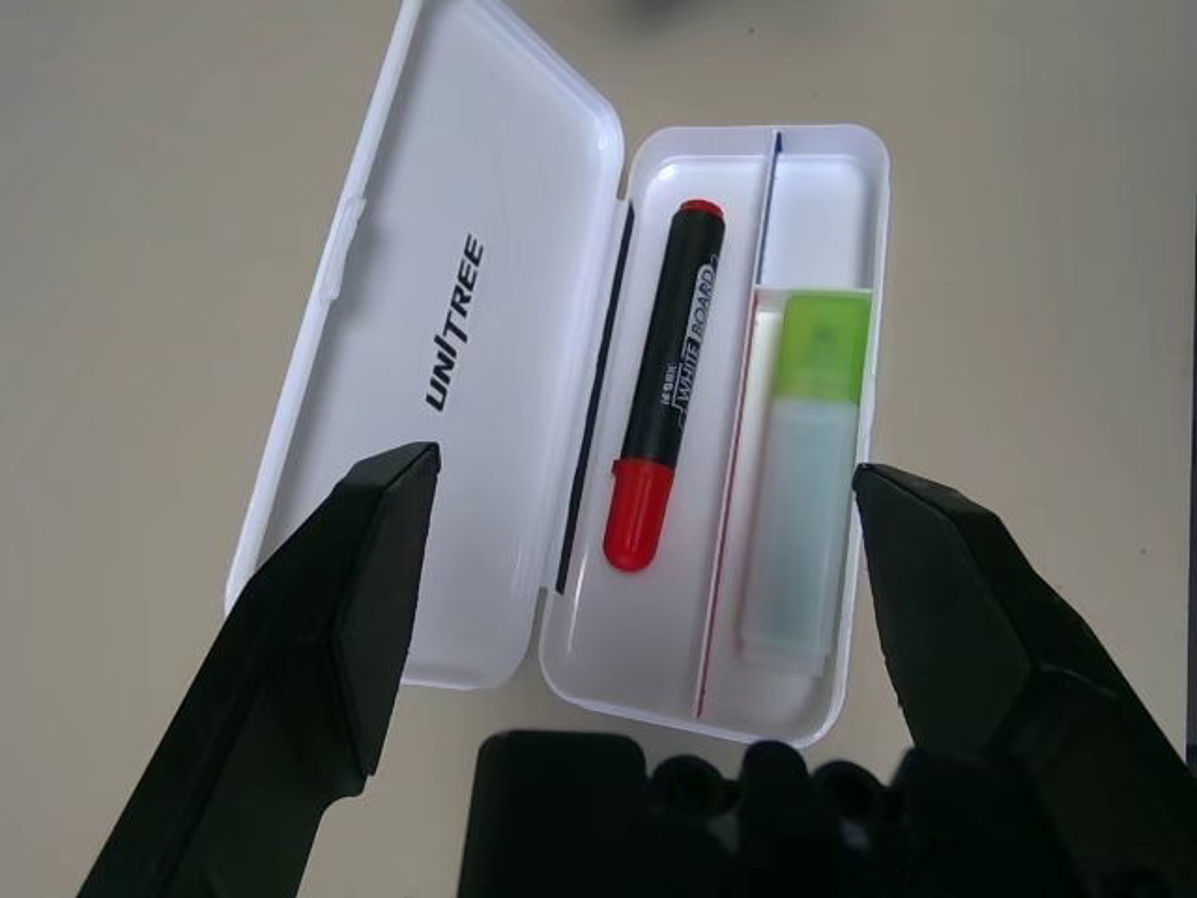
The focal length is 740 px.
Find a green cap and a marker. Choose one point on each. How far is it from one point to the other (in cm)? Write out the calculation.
Green cap: at (825, 347), depth ≈ 22.6 cm
Marker: at (663, 408), depth ≈ 23.0 cm
Gap across the image ≈ 5.3 cm
Depth gap = 23.0 − 22.6 = 0.4 cm
Total distance = √(gap across the image² + depth gap²) = √(5.3² + 0.4²) = 5.3 cm
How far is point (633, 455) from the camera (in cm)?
22.8
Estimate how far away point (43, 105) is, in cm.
37.9
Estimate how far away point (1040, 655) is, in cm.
7.4
